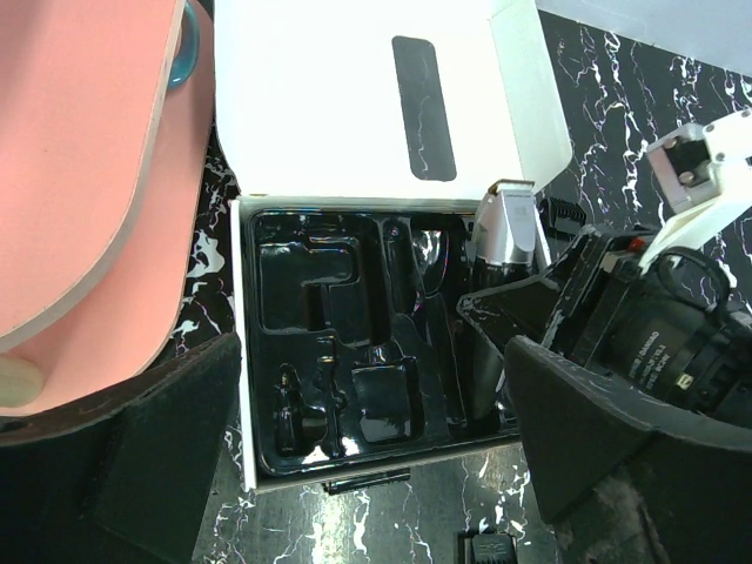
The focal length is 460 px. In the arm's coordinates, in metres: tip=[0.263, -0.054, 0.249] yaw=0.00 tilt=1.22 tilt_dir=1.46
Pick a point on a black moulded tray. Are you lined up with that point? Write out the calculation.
Black moulded tray: at (358, 340)
Spot straight below the gripper: (295, 400)
Error right in the picture ~ 0.053 m
Error up in the picture ~ 0.053 m
Picture right, in the arm's axes = (cos(yaw), sin(yaw)) = (cos(0.00), sin(0.00)) = (1.000, 0.000)
Picture up, in the arm's axes = (-sin(yaw), cos(yaw)) = (0.000, 1.000)
Move = error right * picture right + error up * picture up = 0.053 * (1.000, 0.000) + 0.053 * (0.000, 1.000) = (0.053, 0.053) m
New position = tip + move = (0.263, -0.054) + (0.053, 0.053) = (0.316, -0.001) m
Distance to move = sqrt(0.053**2 + 0.053**2) = 0.075 m
Lined up (within 0.02 m)? 0.075 >= 0.02, so no
